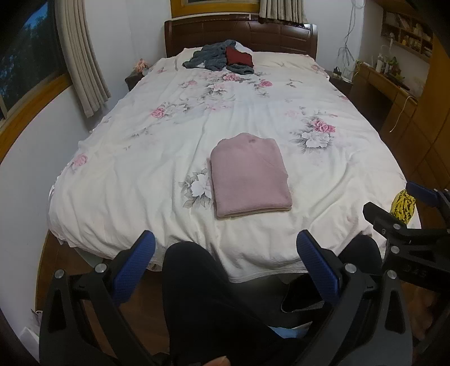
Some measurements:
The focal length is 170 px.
### If someone blew on the white bed cover at (138, 174) from the side facing the middle of the photo, which way would it drift in the image, right or left?
[A] left [B] right
[A] left

### Suppose the image is mirrored across its vertical midline. Is the white bed cover at (138, 174) then right or left of centre?
[A] right [B] left
[A] right

